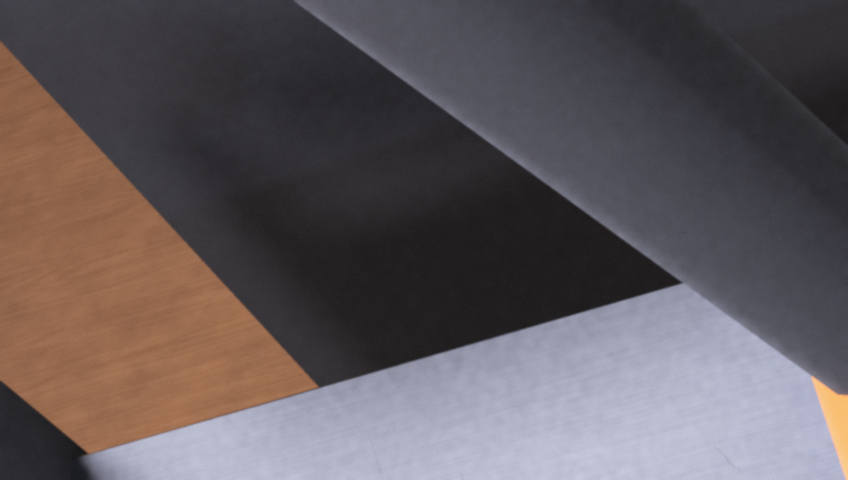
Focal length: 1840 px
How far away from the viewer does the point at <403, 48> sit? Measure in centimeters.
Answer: 41.3
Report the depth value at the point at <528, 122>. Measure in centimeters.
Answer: 43.7
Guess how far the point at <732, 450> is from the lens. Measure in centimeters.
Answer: 80.0
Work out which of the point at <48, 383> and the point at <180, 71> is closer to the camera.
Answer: point at <180, 71>
